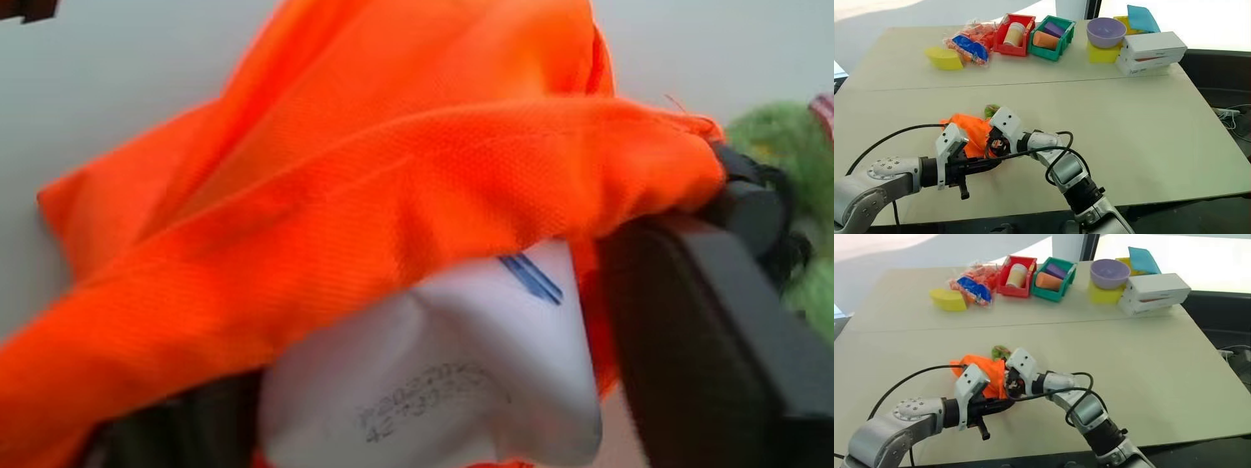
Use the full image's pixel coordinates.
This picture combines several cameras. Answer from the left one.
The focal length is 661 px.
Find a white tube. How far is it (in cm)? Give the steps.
Pixel: (430, 385)
Edge pixels: (258, 414), (588, 348)
Size in pixels = sqrt((588 - 258)^2 + (414 - 348)^2) = 337 px
Physical size ≈ 3.8 cm
Depth = focal length * physical size / size in pixels = 661 * 3.8 / 337 = 7.5 cm
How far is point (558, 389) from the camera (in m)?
0.069
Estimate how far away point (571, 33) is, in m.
0.100
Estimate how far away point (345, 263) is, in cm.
6.1
